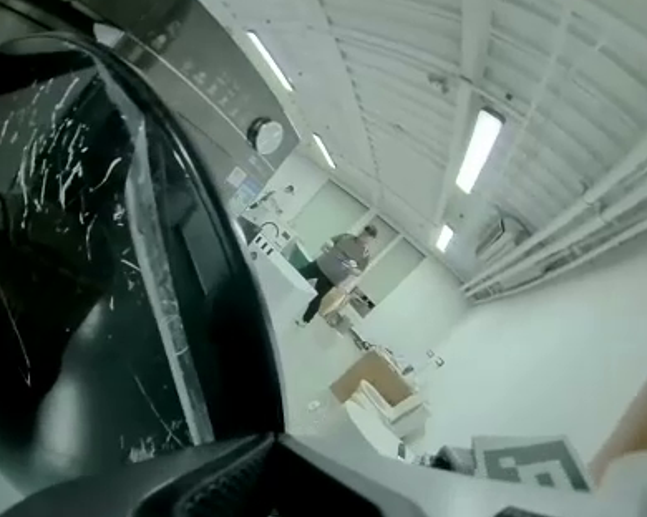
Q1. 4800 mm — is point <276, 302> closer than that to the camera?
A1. yes

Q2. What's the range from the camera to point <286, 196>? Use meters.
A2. It's about 5.795 m away.

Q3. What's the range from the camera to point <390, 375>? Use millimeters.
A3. That's 2292 mm.

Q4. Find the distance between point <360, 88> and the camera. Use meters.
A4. Somewhere near 3.108 m.

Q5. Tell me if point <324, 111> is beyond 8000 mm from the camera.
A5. no

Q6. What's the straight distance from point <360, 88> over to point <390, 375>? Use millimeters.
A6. They're about 3411 mm apart.

